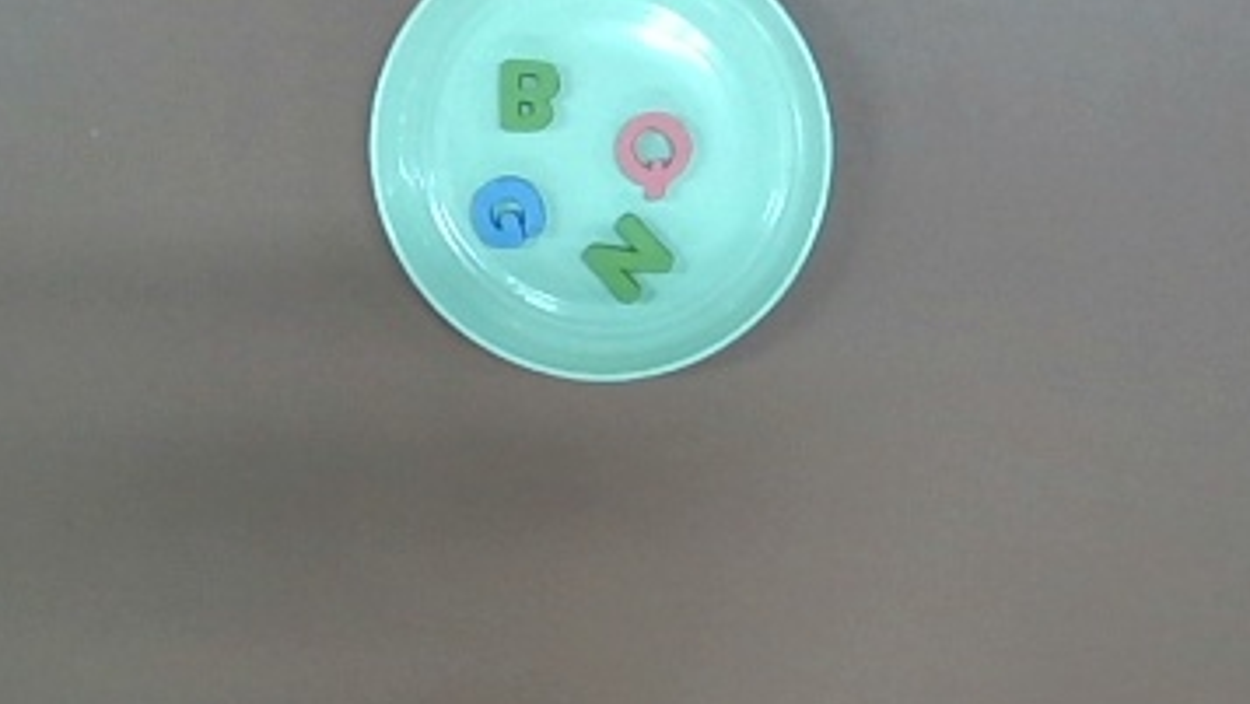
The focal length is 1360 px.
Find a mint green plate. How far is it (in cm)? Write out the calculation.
Position in the image: (603, 124)
Edge pixels: (372, 150), (831, 150)
Size in the image = 831 - 372 = 459 px
Real size ~ 19.7 cm
Depth = focal length * real size / size in the image = 1360 * 19.7 / 459 = 58.4 cm
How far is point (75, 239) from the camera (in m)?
0.617
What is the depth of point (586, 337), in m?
0.605
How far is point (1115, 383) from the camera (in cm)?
61.5
